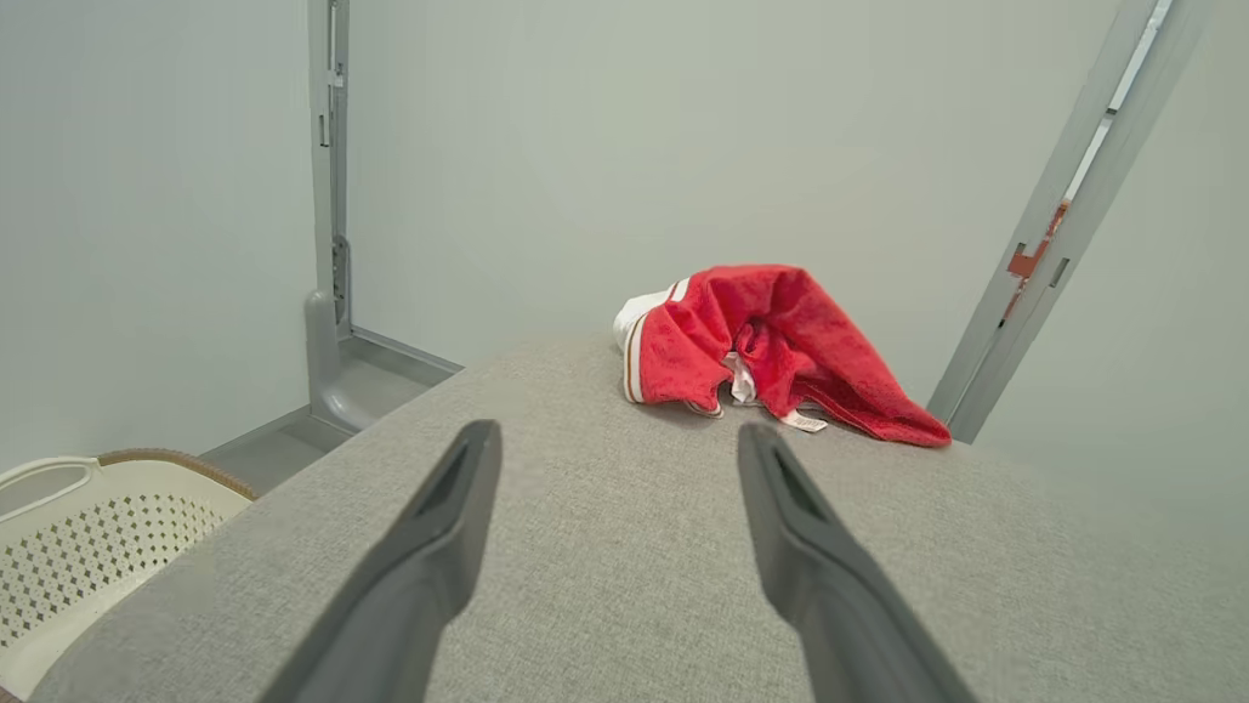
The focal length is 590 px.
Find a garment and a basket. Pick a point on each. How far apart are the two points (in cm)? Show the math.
Garment: at (772, 349), depth ≈ 44.6 cm
Basket: at (57, 539), depth ≈ 55.6 cm
Difference in the image plane ≈ 67.9 cm
Depth difference = 55.6 - 44.6 = 11.0 cm
Straight-line distance = sqrt(difference in the image plane^2 + depth difference^2) = sqrt(67.9^2 + 11.0^2) = 68.8 cm
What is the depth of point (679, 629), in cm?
26.1
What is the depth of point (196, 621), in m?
0.242
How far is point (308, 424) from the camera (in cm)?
85.7
